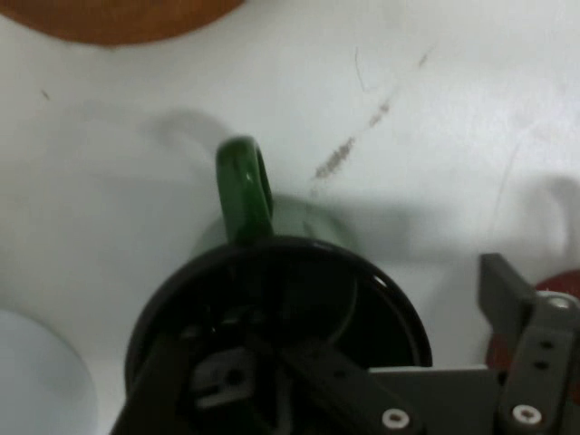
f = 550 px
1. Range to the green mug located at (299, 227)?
It's about 230 millimetres away.
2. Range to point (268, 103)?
It's about 218 millimetres away.
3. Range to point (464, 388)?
It's about 108 millimetres away.
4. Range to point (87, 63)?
It's about 211 millimetres away.
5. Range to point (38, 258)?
It's about 229 millimetres away.
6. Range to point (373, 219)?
It's about 231 millimetres away.
